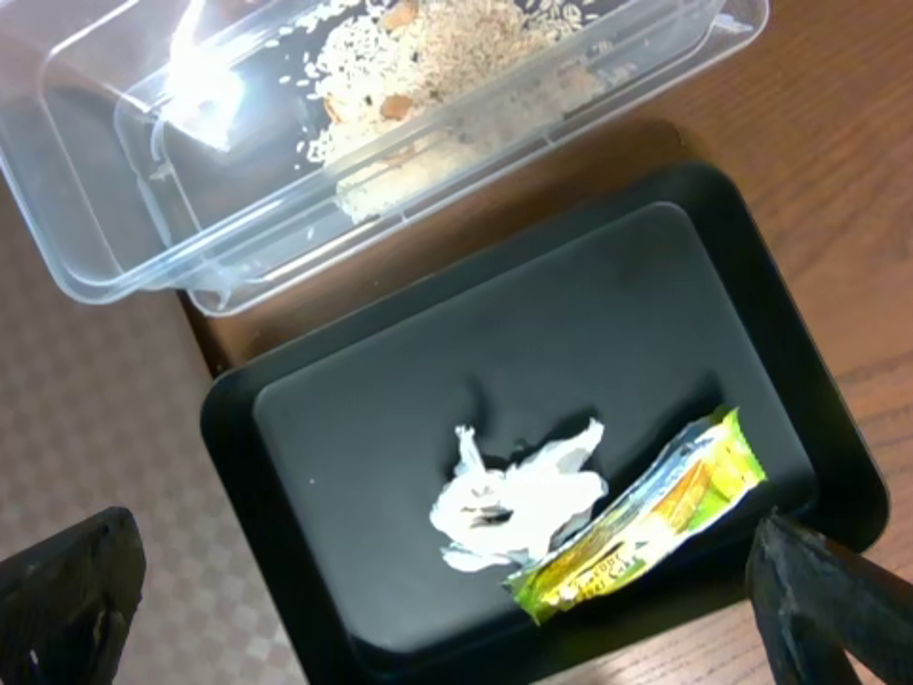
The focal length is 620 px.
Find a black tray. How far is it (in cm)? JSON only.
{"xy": [729, 286], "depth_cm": 30.0}
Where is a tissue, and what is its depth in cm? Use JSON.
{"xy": [512, 499], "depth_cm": 29.6}
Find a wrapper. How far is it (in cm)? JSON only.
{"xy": [643, 524], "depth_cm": 28.8}
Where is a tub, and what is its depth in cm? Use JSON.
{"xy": [16, 132], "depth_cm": 25.1}
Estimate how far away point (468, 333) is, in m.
0.32
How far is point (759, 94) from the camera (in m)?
0.30
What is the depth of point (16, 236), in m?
0.35
